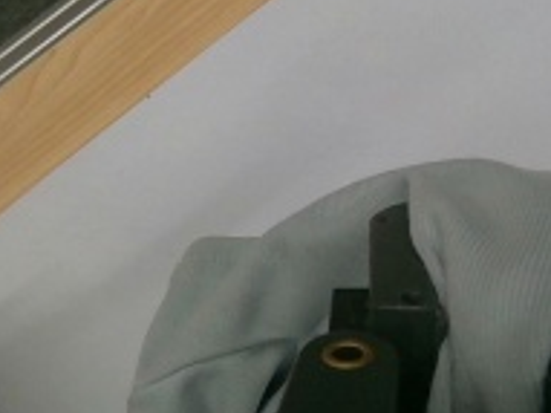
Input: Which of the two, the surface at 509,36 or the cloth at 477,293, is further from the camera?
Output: The surface at 509,36 is further.
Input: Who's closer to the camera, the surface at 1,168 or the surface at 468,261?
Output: The surface at 468,261 is nearer the lens.
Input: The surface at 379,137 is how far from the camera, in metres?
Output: Roughly 0.371 meters from the viewpoint.
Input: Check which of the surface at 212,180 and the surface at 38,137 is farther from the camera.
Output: It's the surface at 38,137.
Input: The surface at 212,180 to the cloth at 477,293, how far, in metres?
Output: Around 0.317 meters, point to point.
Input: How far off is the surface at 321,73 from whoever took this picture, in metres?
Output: 0.393 meters or so.
